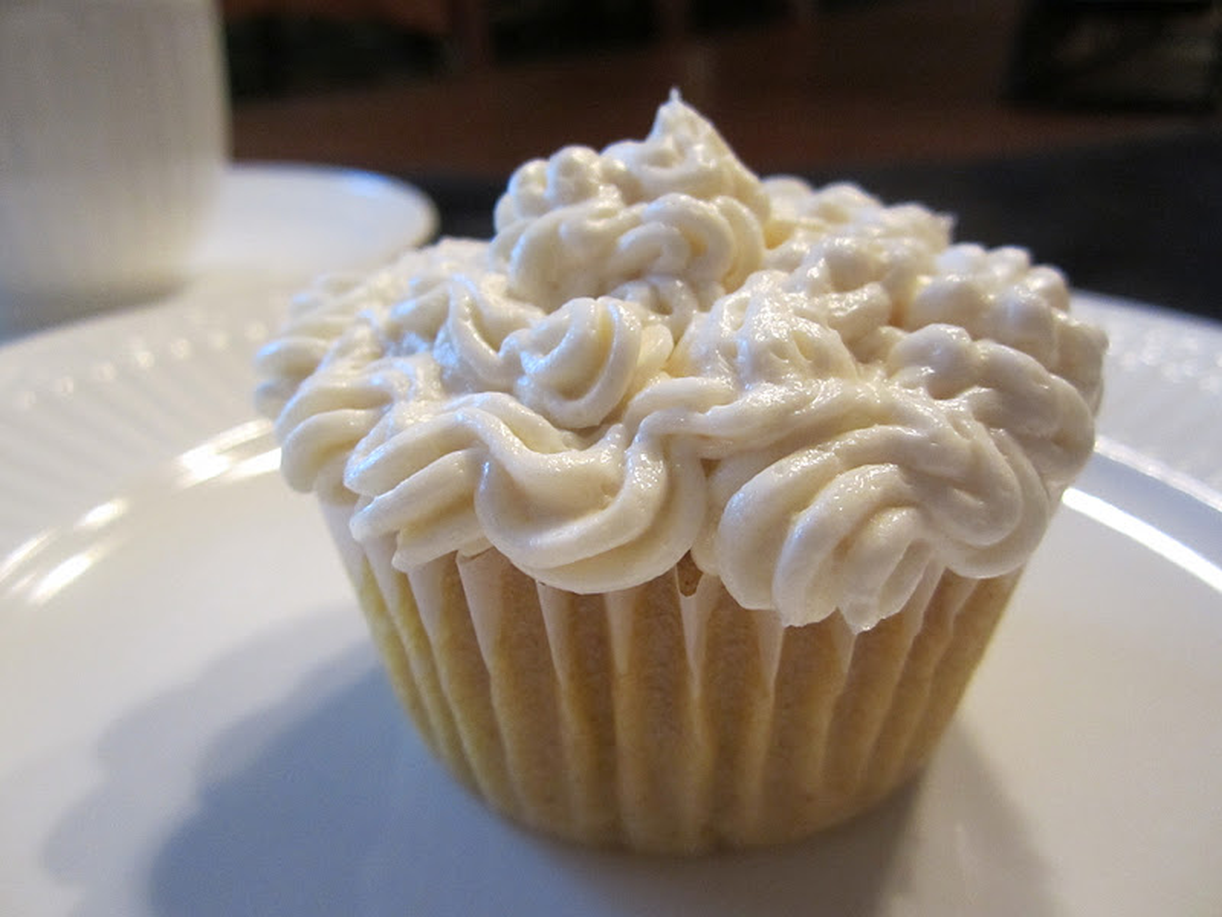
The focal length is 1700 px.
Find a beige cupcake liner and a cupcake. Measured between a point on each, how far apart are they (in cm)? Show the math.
Beige cupcake liner: pixel (663, 697), depth ≈ 15.9 cm
Cupcake: pixel (686, 482), depth ≈ 14.3 cm
Difference in the image plane ≈ 2.0 cm
Depth difference = 15.9 - 14.3 = 1.6 cm
Straight-line distance = sqrt(difference in the image plane^2 + depth difference^2) = sqrt(2.0^2 + 1.6^2) = 2.6 cm
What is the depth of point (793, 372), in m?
0.145
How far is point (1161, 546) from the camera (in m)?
0.198
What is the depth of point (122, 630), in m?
0.190
